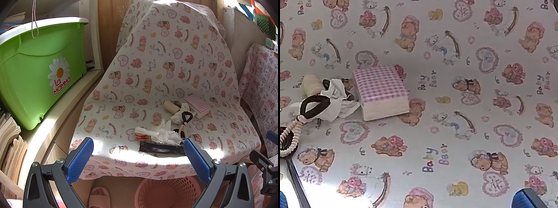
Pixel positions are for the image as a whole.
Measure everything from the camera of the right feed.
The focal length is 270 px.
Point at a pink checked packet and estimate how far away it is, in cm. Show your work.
Location: (381, 93)
Endpoints: (358, 96), (405, 86)
Apparent size = sqrt((405 - 358)^2 + (96 - 86)^2) = 48 px
Actual size: about 5.2 cm
Distance = focal length * actual size / apparent size = 270 * 5.2 / 48 = 29.2 cm
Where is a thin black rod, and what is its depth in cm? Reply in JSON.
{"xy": [301, 191], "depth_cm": 21.5}
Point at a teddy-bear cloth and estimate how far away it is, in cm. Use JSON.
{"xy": [445, 45], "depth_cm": 35.0}
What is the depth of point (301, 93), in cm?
33.5
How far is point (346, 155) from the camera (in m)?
0.254
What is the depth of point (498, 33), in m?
0.332
